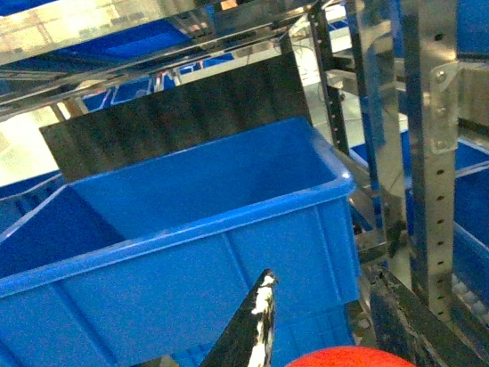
- For a 19 cm opening, is the dark ribbed panel seen at (178, 120) narrow enough? Return a boolean.
- true
- What does the dark ribbed panel seen at (178, 120) measure lengthwise? Measure in cm.
- approx. 47.6 cm
- Given the large blue bin seen at (191, 236) and the dark ribbed panel seen at (178, 120), return the one closer to the camera.
- the large blue bin
